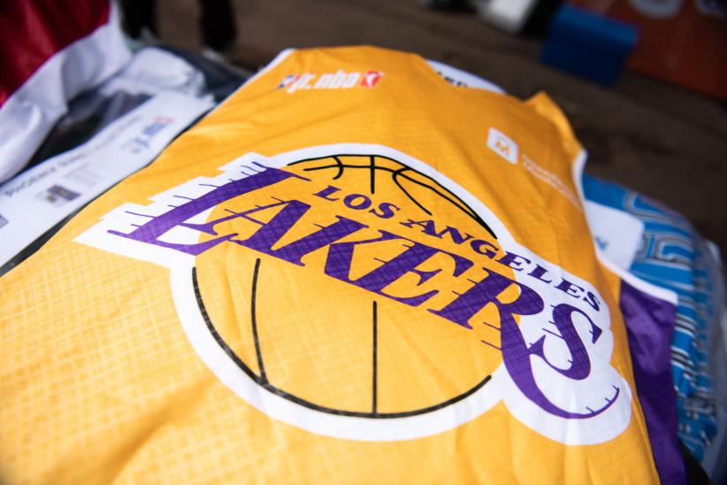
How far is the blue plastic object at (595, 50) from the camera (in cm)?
89.4
